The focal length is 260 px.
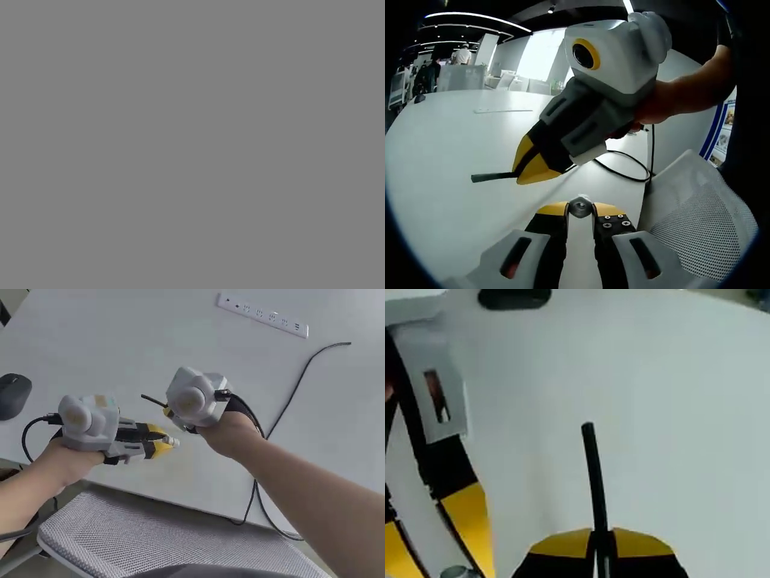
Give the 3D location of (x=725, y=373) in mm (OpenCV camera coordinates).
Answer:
(196, -76, 292)

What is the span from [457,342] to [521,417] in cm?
13.0

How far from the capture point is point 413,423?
97 millimetres

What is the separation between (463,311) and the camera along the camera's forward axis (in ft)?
0.943

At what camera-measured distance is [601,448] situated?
8.44 inches

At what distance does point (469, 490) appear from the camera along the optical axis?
10.3 centimetres

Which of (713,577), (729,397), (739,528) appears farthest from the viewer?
(729,397)

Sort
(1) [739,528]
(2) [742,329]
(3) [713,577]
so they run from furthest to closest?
(2) [742,329], (1) [739,528], (3) [713,577]

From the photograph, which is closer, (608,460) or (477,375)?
(608,460)

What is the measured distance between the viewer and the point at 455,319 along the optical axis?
277 mm

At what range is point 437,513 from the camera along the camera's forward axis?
0.548 ft

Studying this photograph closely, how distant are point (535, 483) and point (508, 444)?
40mm

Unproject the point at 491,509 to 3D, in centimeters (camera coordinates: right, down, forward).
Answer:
(-6.4, 5.8, 17.7)

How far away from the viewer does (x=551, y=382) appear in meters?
0.244

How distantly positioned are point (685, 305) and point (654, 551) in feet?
1.387

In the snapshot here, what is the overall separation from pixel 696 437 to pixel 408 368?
0.240 metres

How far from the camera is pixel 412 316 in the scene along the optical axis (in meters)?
0.090

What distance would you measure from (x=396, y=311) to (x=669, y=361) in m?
0.282

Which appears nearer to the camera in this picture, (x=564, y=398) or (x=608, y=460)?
(x=608, y=460)

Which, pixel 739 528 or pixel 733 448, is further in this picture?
pixel 733 448

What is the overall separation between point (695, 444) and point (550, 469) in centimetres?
13.8

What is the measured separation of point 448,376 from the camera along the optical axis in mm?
108

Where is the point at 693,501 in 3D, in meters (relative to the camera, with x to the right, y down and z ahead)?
(0.098, 0.061, 0.198)
